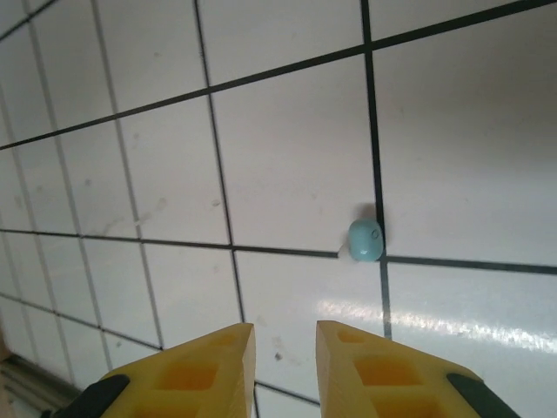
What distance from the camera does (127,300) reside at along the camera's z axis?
0.314 metres

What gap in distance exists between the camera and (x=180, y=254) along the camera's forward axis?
259mm

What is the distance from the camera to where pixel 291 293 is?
209 mm

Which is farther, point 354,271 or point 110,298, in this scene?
point 110,298

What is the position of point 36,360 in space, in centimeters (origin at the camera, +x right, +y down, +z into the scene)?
(-34.4, 21.1, 48.6)

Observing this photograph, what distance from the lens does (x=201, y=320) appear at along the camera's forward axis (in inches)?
10.31

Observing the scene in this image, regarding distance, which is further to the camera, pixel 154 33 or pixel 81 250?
pixel 81 250

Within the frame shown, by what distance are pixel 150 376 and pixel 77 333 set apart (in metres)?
0.404

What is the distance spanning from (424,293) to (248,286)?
11.0 centimetres

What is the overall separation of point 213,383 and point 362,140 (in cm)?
13.4

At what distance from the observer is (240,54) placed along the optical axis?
192 millimetres

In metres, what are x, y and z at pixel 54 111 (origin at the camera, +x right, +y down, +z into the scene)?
(-0.207, -0.093, 0.314)

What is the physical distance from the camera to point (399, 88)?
0.151 meters

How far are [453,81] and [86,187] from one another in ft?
0.994

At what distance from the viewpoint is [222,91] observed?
0.670 ft

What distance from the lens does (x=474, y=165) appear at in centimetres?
14.2

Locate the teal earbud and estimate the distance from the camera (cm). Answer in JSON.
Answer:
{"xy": [365, 239], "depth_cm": 16.3}

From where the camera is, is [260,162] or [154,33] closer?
[260,162]
